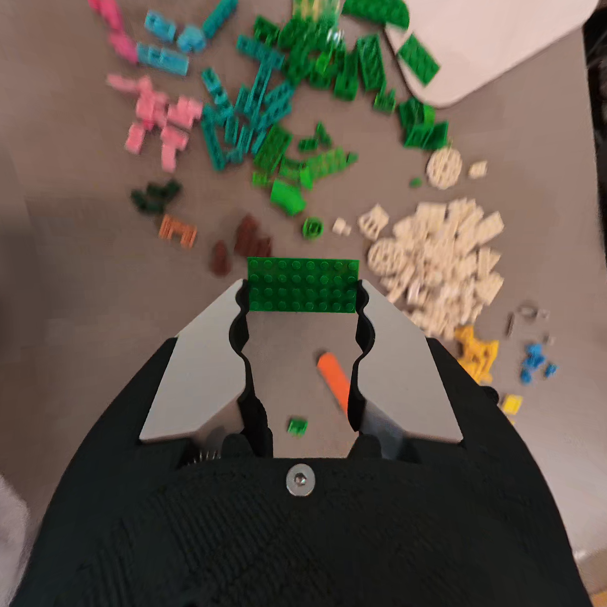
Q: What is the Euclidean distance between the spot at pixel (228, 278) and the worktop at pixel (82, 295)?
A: approximately 11cm
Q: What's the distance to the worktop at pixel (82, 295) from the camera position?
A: approximately 20cm
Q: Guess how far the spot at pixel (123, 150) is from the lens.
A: approximately 18cm
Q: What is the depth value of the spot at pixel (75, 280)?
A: approximately 19cm
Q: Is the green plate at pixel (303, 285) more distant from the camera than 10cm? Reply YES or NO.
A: YES
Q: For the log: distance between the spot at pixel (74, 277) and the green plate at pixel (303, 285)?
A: approximately 18cm
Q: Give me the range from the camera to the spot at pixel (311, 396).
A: approximately 24cm
